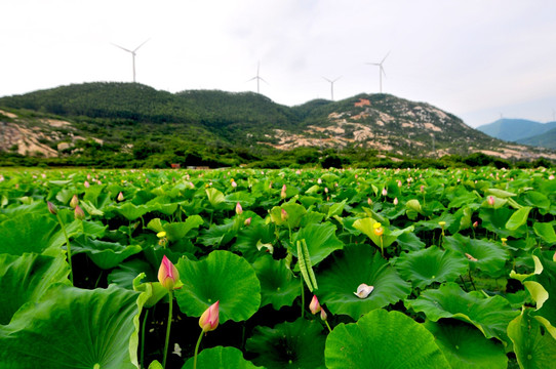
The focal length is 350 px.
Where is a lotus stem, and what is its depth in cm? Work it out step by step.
Location: (68, 247)
Endpoints: (56, 213), (72, 285)
Apparent size = √((72 - 56)² + (285 - 213)²) = 74 px
Physical size ≈ 30.3 cm
Depth = focal length · physical size / apparent size = 350 · 30.3 / 74 = 143.3 cm
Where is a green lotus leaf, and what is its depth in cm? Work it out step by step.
Location: (466, 309)
Endpoints: (406, 300), (513, 318)
Apparent size = √((513 - 406)² + (318 - 300)²) = 109 px
Physical size ≈ 42.2 cm
Depth = focal length · physical size / apparent size = 350 · 42.2 / 109 = 135.5 cm
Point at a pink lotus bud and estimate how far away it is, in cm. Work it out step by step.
Location: (168, 275)
Endpoints: (162, 256), (173, 289)
Apparent size = √((173 - 162)² + (289 - 256)²) = 35 px
Physical size ≈ 11.0 cm
Depth = focal length · physical size / apparent size = 350 · 11.0 / 35 = 110.0 cm
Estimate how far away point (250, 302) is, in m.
1.375
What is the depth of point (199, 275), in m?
1.500
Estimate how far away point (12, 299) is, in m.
1.217
